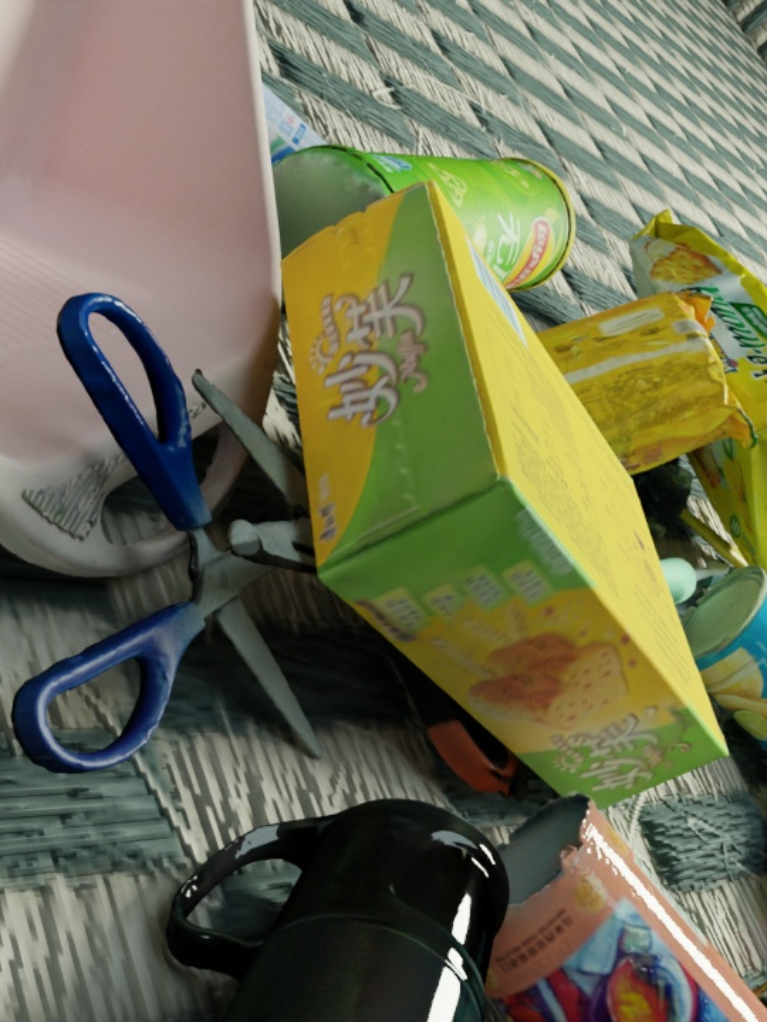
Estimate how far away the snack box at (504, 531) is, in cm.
49.9
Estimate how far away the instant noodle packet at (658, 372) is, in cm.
69.6
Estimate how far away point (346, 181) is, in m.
0.575
